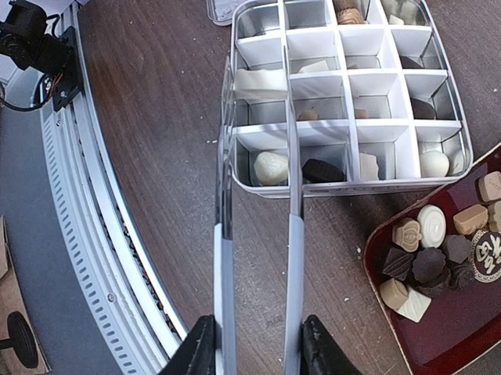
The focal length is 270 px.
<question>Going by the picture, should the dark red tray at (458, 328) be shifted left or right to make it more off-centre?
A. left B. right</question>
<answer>B</answer>
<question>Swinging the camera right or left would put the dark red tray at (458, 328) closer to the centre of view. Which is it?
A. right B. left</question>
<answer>A</answer>
